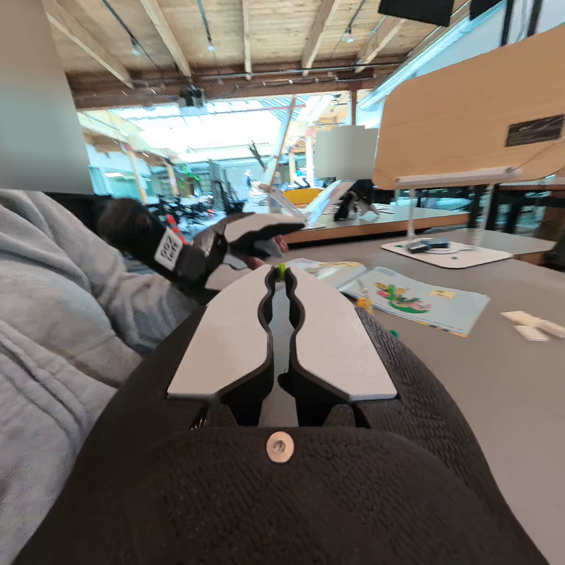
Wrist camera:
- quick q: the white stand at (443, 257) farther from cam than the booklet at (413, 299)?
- Yes
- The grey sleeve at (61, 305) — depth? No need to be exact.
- About 0.21 metres
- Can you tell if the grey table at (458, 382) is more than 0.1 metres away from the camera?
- Yes
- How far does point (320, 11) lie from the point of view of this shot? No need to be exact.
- About 3.75 metres
